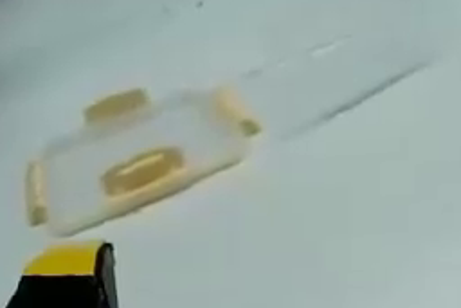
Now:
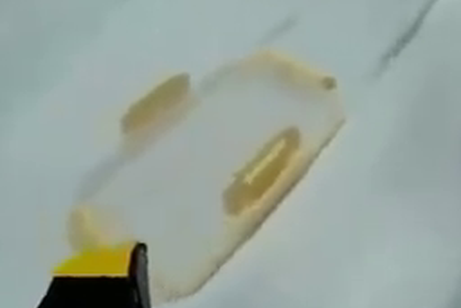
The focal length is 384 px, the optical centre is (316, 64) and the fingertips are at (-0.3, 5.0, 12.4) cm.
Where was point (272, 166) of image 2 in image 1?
[147, 171]
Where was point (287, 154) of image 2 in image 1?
[165, 166]
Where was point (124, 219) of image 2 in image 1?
[58, 179]
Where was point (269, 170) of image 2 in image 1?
[142, 172]
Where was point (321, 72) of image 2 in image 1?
[246, 116]
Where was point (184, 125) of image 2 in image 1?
[136, 129]
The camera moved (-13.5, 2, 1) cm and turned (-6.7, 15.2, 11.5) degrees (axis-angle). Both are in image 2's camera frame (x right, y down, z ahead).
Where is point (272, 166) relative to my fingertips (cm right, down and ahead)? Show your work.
In image 1: (147, 171)
Lens distortion: too large to triangulate
Depth ≈ 19.4 cm
Right of the camera ≈ -2.3 cm
Down from the camera ≈ 5.3 cm
From the fingertips = (right, down, depth) − fingertips = (-2.3, 5.3, 19.4) − (-0.3, 5.0, 12.4) = (-2.0, 0.3, 7.0) cm
Between the fingers? no
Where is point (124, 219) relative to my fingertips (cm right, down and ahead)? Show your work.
In image 1: (58, 179)
Lens distortion: too large to triangulate
Depth ≈ 19.3 cm
Right of the camera ≈ -11.4 cm
Down from the camera ≈ 9.2 cm
From the fingertips = (right, down, depth) − fingertips = (-11.4, 9.2, 19.3) − (-0.3, 5.0, 12.4) = (-11.1, 4.2, 6.9) cm
Between the fingers? no
